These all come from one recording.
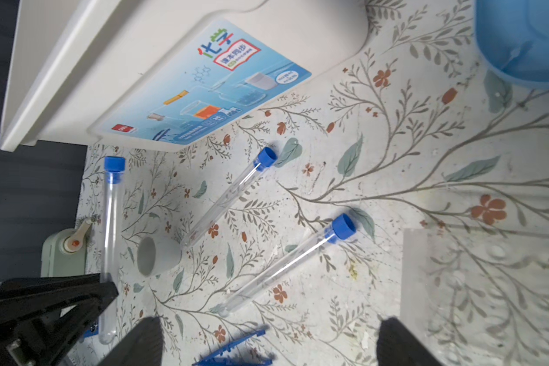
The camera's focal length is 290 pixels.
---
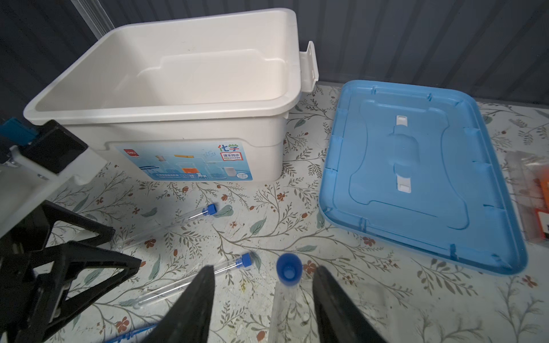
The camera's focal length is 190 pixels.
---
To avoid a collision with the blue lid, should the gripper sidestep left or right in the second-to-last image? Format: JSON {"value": "right"}
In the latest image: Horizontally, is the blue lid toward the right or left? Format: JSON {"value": "right"}
